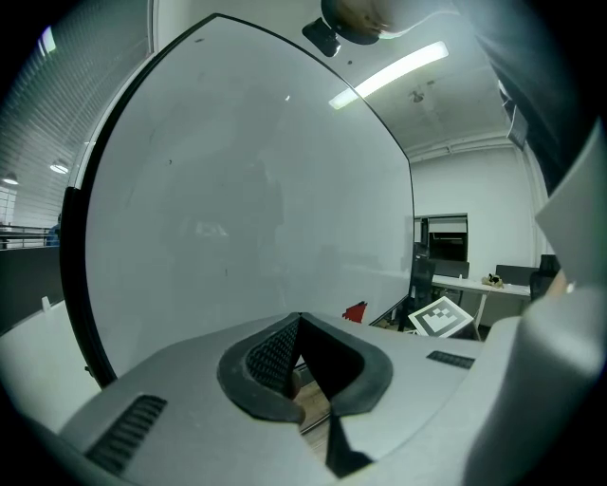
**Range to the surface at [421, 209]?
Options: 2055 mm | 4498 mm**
2055 mm

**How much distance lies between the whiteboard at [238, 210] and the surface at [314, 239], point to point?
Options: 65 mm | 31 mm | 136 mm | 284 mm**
136 mm

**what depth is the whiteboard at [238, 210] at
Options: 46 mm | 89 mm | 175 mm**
175 mm

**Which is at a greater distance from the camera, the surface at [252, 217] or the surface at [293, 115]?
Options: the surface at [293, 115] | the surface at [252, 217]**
the surface at [293, 115]

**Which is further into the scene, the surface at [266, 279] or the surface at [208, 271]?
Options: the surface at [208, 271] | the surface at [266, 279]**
the surface at [266, 279]

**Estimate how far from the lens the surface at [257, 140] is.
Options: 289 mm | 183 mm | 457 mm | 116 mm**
183 mm

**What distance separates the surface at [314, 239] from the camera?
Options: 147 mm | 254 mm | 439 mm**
254 mm

